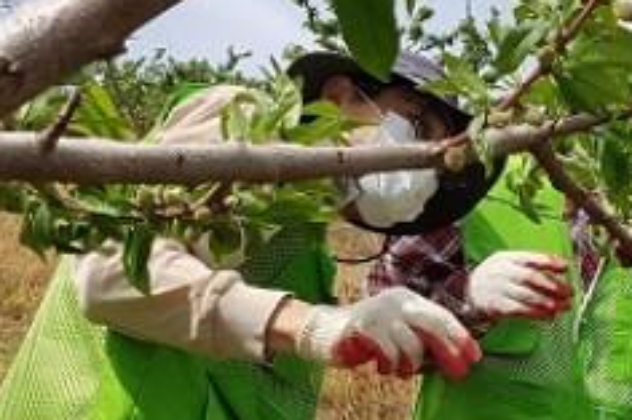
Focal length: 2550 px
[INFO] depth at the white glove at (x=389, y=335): 293.3 centimetres
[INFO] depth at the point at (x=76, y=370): 310.3 centimetres
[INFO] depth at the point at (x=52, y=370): 311.7 centimetres
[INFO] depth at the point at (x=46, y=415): 308.7 centimetres
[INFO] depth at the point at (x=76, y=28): 179.3 centimetres
